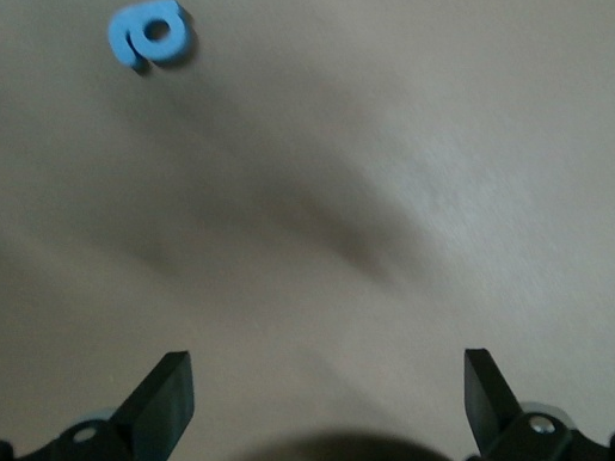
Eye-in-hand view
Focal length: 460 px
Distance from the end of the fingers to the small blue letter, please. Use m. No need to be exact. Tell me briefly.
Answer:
Approximately 0.16 m.
